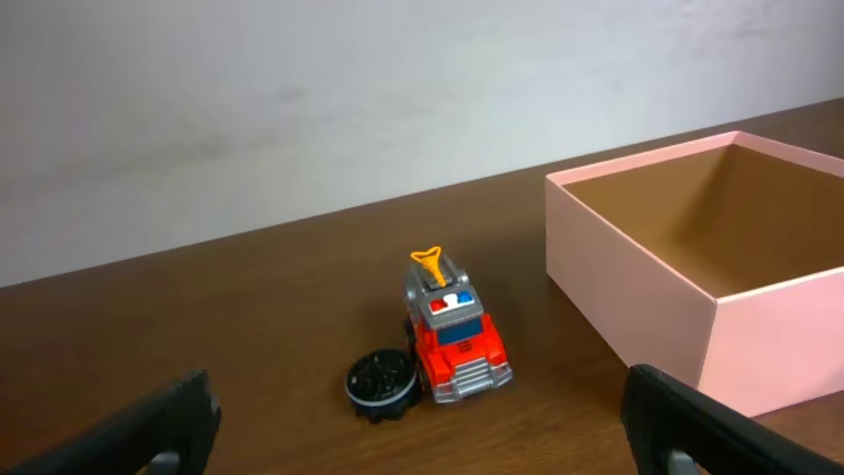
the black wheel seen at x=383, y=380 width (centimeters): 5.2
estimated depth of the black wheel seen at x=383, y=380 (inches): 12.0
